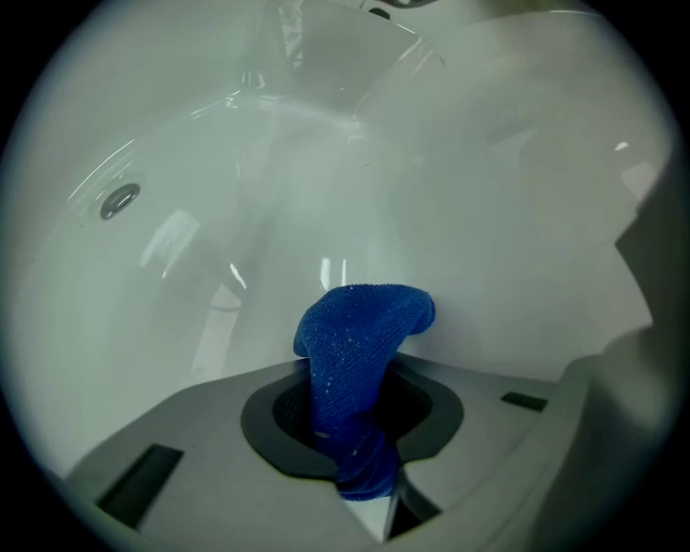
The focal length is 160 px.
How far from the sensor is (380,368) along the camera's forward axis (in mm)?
76

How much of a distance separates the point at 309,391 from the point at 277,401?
2.2 centimetres

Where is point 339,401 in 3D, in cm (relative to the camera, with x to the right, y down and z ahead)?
(-0.3, 6.0, 6.7)

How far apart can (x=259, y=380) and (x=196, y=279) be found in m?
0.129

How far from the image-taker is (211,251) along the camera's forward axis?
0.143 meters

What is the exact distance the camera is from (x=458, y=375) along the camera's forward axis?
64 millimetres

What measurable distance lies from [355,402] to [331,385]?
16 mm

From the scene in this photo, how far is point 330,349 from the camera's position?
0.246 ft

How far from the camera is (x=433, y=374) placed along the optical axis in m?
0.069

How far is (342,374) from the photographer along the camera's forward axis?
7.0cm

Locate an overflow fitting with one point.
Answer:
(119, 201)

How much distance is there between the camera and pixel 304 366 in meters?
0.081

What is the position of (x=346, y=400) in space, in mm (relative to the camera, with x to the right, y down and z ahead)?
(1, 59, 68)

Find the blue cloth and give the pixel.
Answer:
(362, 357)

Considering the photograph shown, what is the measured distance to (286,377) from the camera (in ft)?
0.229
